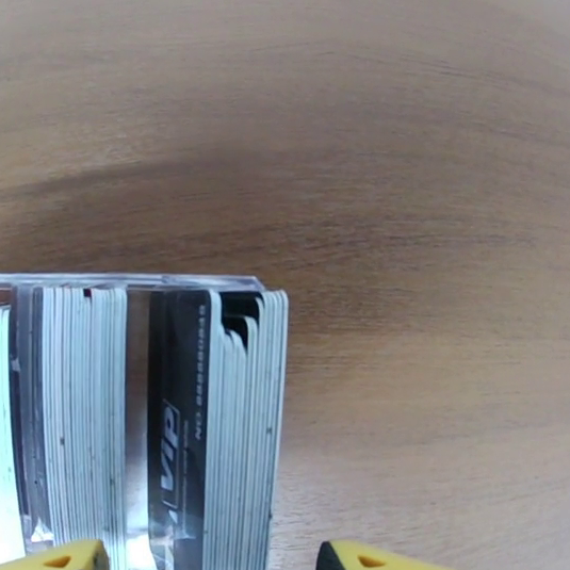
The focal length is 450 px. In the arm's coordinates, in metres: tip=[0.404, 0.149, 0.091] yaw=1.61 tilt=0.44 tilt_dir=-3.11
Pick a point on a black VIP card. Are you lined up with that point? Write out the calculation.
Black VIP card: pixel (184, 466)
Going straight down, the gripper lands at: (239, 539)
Offset right in the picture: about -0.013 m
Offset up in the picture: about 0.016 m
Picture right, in the arm's axes = (cos(yaw), sin(yaw)) = (cos(1.61), sin(1.61)) = (-0.039, 0.999)
Picture up, in the arm's axes = (-sin(yaw), cos(yaw)) = (-0.999, -0.039)
Move = offset right * picture right + offset up * picture up = -0.013 * (-0.039, 0.999) + 0.016 * (-0.999, -0.039) = (-0.015, -0.014) m
Target = tip + move = (0.404, 0.149) + (-0.015, -0.014) = (0.389, 0.135) m
Distance to move = sqrt((-0.015)^2 + (-0.014)^2) = 0.021 m
Lined up (within 0.02 m)? 0.021 >= 0.02, so no
